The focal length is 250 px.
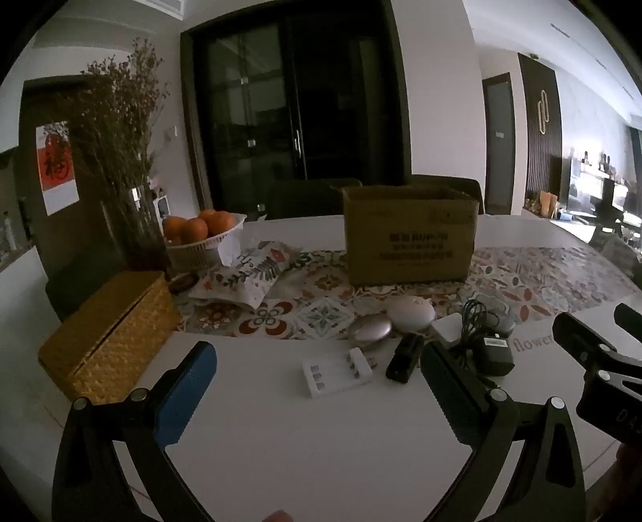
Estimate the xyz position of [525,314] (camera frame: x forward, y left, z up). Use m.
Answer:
(0.299, -0.343, -0.069)

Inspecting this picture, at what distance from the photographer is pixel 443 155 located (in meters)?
1.358

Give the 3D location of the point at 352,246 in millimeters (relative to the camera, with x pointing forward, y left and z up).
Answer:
(389, -55, 42)

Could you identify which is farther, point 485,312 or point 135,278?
point 135,278

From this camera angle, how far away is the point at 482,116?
1164mm

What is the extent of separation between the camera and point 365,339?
293mm

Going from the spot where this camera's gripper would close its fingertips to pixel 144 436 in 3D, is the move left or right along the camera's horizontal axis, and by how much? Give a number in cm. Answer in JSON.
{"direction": "left", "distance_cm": 5.0}

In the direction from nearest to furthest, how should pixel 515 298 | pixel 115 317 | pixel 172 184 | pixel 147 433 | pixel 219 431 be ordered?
pixel 147 433
pixel 219 431
pixel 115 317
pixel 515 298
pixel 172 184

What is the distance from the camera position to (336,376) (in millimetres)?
266

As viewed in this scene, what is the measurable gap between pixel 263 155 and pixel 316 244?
1307mm

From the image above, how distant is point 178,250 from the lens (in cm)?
51.4

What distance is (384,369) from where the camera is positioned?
27.3cm

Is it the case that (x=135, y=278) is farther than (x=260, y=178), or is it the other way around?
(x=260, y=178)

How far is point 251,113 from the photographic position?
1441 mm

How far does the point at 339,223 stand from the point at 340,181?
0.224 metres

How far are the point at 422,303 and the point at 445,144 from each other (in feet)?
4.957

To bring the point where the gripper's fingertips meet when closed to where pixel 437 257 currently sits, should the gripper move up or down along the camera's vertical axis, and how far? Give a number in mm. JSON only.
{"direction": "up", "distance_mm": 61}

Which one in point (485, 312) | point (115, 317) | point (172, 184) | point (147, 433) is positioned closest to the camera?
point (147, 433)

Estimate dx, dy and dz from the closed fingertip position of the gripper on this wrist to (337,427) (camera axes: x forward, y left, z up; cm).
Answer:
(8.3, -2.0, -12.0)

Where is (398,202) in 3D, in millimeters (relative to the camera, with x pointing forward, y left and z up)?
(343, -119, 105)

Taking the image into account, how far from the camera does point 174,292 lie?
431 millimetres

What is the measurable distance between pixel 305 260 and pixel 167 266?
323 millimetres

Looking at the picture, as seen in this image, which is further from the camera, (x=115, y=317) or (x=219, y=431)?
(x=115, y=317)

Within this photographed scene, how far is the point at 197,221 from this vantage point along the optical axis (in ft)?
1.724

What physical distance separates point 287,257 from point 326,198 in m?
0.450

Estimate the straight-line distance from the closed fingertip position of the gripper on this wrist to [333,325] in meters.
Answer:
0.226

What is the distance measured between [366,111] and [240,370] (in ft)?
5.772
